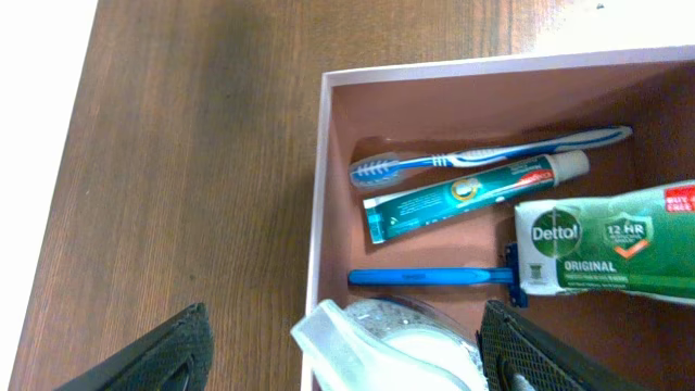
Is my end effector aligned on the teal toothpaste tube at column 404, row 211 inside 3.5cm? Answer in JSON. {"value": false}
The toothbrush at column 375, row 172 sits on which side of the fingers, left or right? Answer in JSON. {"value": "right"}
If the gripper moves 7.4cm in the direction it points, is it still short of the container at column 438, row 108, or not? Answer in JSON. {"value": true}
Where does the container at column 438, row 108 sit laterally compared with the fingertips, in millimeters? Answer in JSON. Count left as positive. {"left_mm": -58}
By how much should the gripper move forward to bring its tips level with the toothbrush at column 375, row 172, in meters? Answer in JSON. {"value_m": 0.170}
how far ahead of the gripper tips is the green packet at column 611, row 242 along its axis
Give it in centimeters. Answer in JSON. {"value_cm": 8.2}
